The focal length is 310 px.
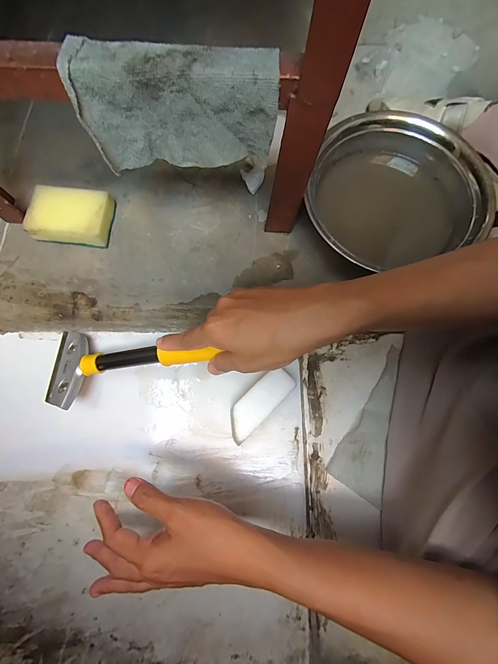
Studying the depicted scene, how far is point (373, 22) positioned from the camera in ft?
1.777

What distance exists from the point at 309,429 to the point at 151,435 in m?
0.194

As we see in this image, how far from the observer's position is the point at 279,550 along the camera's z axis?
24.1cm

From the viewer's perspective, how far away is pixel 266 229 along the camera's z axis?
0.447 metres

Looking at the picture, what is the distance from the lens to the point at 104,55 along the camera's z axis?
23.8cm

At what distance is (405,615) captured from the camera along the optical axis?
0.221 meters

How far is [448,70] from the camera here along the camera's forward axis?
1.719 ft

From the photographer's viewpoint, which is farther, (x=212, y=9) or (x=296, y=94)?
(x=212, y=9)

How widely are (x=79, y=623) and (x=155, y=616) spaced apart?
0.078 meters

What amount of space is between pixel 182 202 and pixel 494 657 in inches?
21.21

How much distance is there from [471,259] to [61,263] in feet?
1.538

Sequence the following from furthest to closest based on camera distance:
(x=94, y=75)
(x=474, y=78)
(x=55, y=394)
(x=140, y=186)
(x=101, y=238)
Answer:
1. (x=474, y=78)
2. (x=140, y=186)
3. (x=101, y=238)
4. (x=55, y=394)
5. (x=94, y=75)

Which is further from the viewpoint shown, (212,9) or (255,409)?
(212,9)

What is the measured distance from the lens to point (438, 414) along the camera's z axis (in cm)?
35.9

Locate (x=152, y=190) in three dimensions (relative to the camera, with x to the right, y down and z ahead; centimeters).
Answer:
(-14.2, -20.8, 45.8)

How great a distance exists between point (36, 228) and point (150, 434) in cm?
30.4

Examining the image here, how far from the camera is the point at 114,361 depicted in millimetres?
338

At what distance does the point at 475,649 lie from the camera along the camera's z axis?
20.5 cm

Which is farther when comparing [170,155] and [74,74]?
[170,155]

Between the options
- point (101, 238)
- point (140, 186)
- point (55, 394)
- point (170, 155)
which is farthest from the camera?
point (140, 186)

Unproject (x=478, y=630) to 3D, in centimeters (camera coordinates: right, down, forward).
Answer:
(15.5, 20.1, 20.9)

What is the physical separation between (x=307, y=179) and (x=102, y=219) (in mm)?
269

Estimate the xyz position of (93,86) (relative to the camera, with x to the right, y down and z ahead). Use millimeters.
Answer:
(-124, -196, 249)
